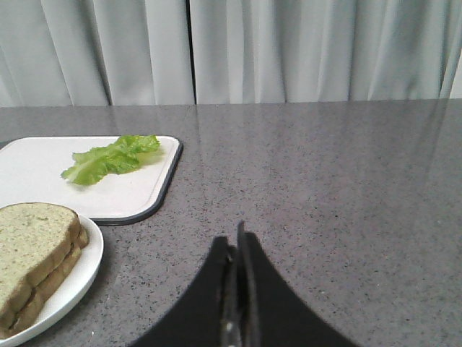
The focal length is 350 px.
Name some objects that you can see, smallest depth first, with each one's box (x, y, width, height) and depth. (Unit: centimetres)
1. white plate: [0, 215, 103, 132], 33.6 cm
2. brown bread slice: [0, 202, 88, 136], 34.1 cm
3. green lettuce leaf: [61, 135, 99, 51], 53.3 cm
4. white plate: [0, 136, 181, 89], 54.8 cm
5. white curtain: [0, 0, 462, 107], 75.7 cm

